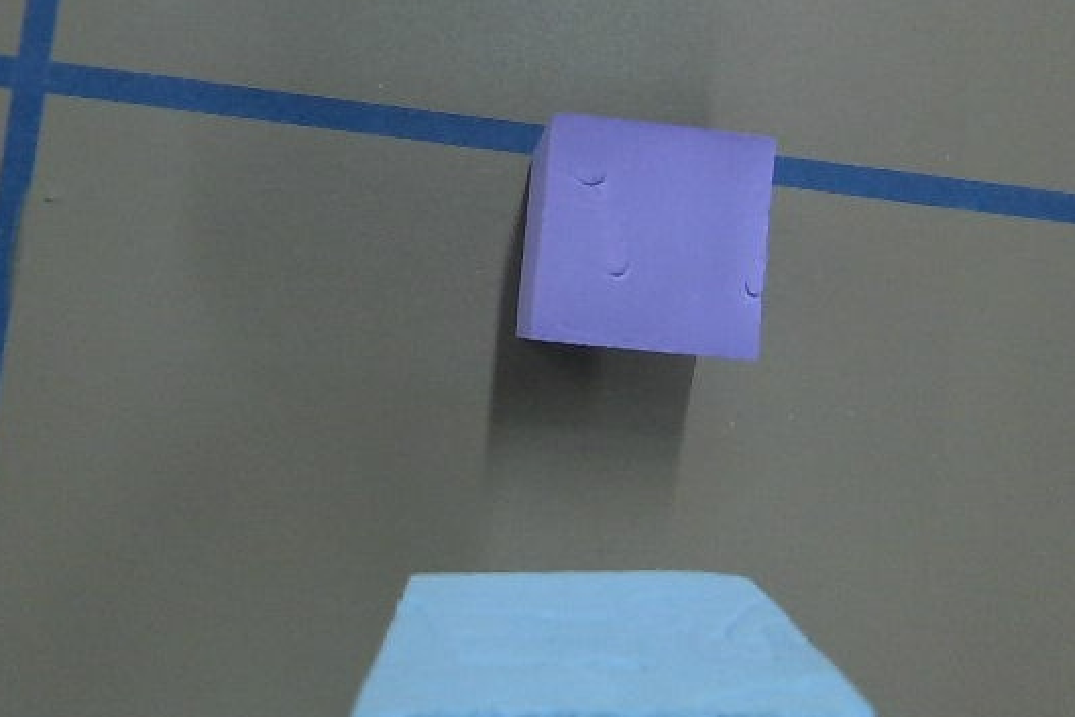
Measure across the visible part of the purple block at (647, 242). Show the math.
True size ≈ 6.0 cm
Edges: (637, 349), (659, 124)
Apparent size = √((659 − 637)² + (349 − 124)²) = 226 px
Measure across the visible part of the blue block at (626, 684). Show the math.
True size ≈ 5.8 cm
Edges: (365, 684), (847, 684)
Apparent size = 847 − 365 = 482 px
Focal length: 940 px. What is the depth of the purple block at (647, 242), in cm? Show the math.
Distance = focal length × true size ÷ apparent size = 940 × 6.0 ÷ 226 = 25.0 cm
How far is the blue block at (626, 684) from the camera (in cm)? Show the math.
Distance = focal length × true size ÷ apparent size = 940 × 5.8 ÷ 482 = 11.3 cm
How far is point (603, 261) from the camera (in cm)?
24.7
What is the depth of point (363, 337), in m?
0.30
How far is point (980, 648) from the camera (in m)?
0.31
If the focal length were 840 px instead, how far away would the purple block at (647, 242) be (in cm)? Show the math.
Distance = focal length × true size ÷ apparent size = 840 × 6.0 ÷ 226 = 22.3 cm
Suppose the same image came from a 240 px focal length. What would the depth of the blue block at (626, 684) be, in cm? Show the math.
Distance = focal length × true size ÷ apparent size = 240 × 5.8 ÷ 482 = 2.9 cm
